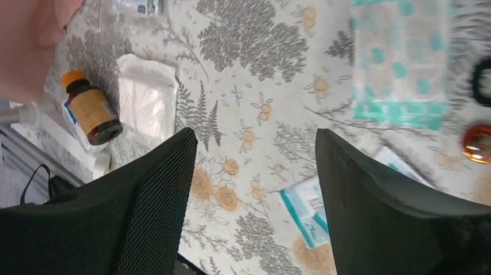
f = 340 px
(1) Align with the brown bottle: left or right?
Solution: Left
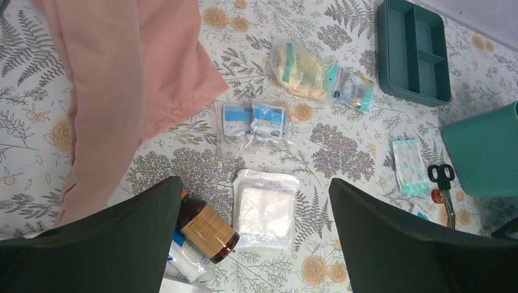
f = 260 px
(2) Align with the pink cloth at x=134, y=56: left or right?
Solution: Left
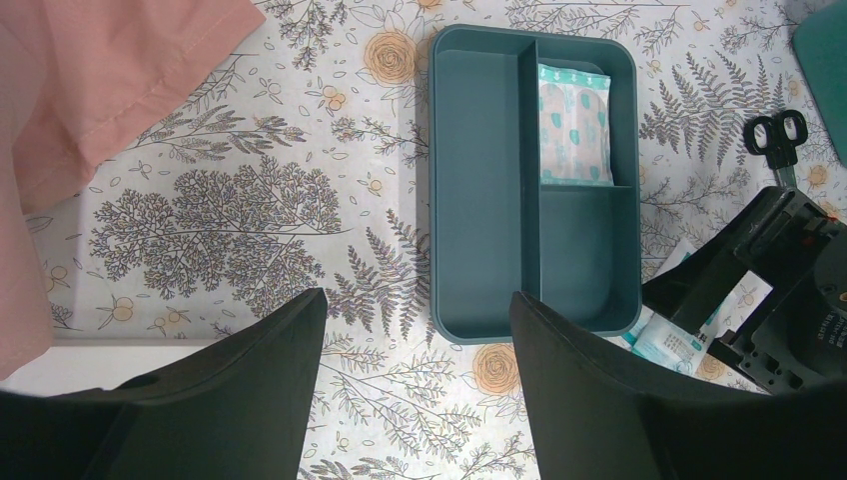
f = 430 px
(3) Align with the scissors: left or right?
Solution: Right
